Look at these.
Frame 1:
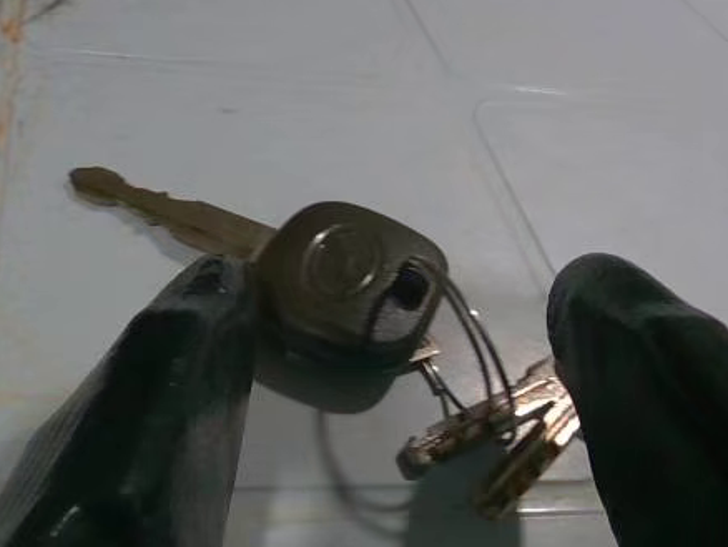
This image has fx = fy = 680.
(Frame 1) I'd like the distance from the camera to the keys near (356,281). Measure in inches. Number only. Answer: 4.2
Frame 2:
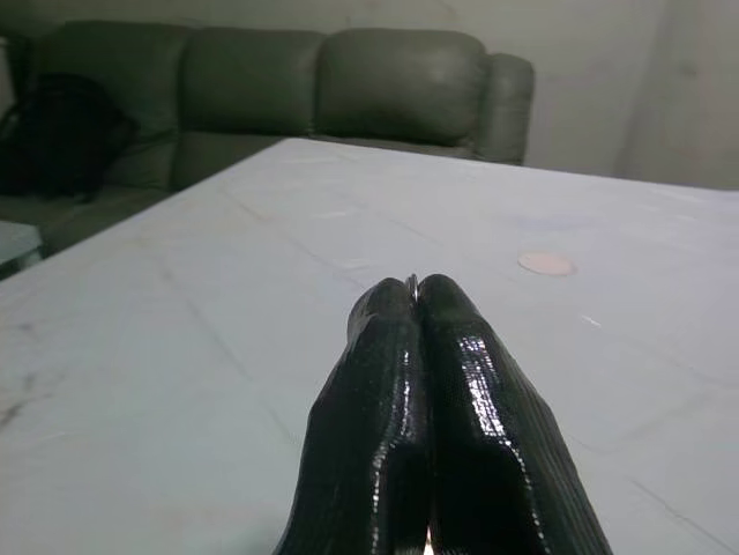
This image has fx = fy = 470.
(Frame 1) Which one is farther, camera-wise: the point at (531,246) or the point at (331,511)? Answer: point at (531,246)
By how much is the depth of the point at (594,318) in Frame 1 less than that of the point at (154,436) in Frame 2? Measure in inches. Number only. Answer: 4.7
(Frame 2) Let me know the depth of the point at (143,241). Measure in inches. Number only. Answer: 15.7
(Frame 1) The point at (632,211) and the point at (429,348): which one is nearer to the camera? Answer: point at (429,348)
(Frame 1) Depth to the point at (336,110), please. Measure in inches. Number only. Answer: 6.3
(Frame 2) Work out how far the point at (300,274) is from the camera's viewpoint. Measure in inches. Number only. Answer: 14.1
